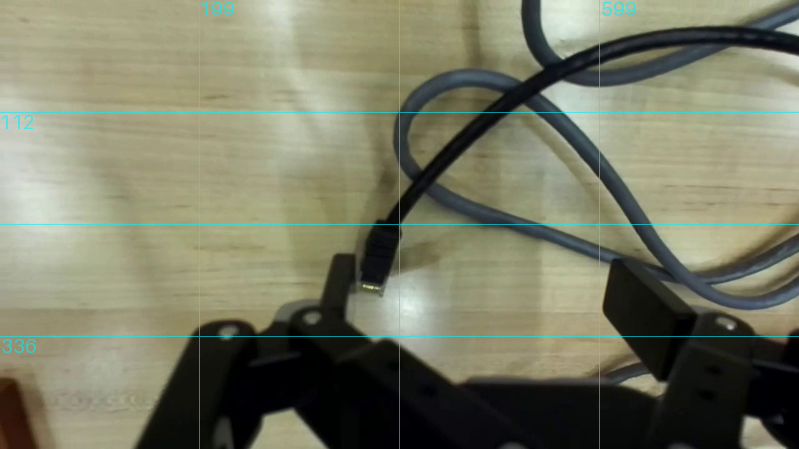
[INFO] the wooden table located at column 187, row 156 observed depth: 171 millimetres
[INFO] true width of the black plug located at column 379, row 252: 12 millimetres
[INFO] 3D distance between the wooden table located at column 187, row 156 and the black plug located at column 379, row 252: 80 millimetres
